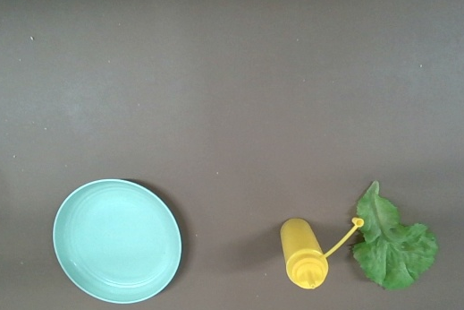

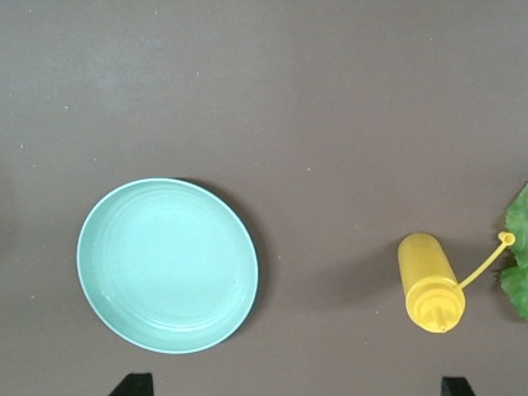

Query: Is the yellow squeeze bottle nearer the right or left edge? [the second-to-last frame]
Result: Right
